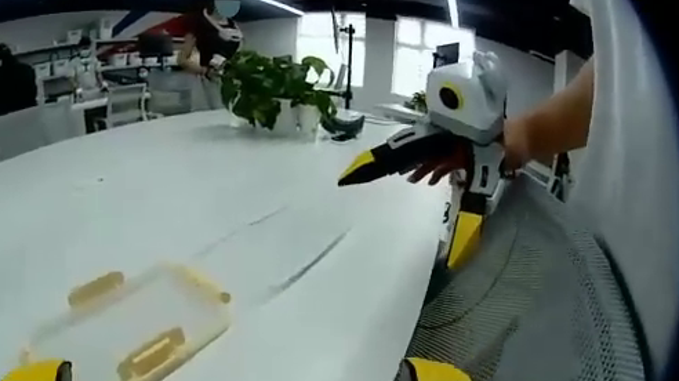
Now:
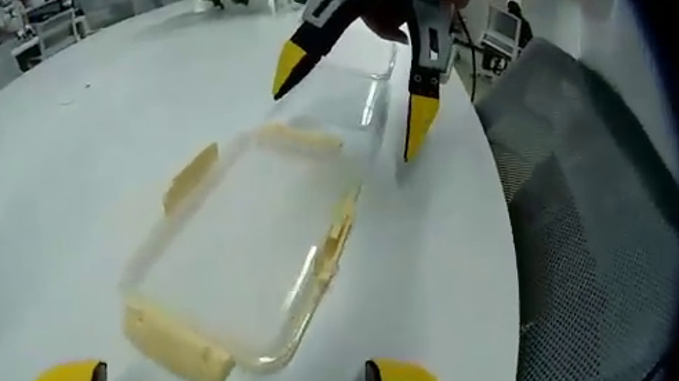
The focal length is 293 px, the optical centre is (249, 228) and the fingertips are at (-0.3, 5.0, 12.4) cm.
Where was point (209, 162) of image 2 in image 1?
[112, 283]
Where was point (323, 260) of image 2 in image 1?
[131, 375]
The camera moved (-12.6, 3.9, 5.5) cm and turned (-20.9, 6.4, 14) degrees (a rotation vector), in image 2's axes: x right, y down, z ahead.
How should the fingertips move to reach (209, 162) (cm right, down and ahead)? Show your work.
In image 1: (112, 283)
Lens distortion: too large to triangulate
Depth by eye ≈ 20.1 cm
Right of the camera ≈ -2.9 cm
Down from the camera ≈ -4.6 cm
Offset = (right, down, depth) - fingertips = (-2.9, -4.6, 20.1) - (-0.3, 5.0, 12.4) = (-2.6, -9.6, 7.7) cm
Is that point where the fingertips would close? no
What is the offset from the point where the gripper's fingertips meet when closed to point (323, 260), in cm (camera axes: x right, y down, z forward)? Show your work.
In image 1: (131, 375)
Lens distortion: too large to triangulate
Depth by eye ≈ 14.9 cm
Right of the camera = (x - centre x) · depth / focal length = (323 - 249) · 14.9 / 293 = 3.8 cm
Down from the camera = (y - centre y) · depth / focal length = (260 - 228) · 14.9 / 293 = 1.6 cm
Offset = (right, down, depth) - fingertips = (3.8, 1.6, 14.9) - (-0.3, 5.0, 12.4) = (4.1, -3.4, 2.5) cm
Is that point where the fingertips would close? no
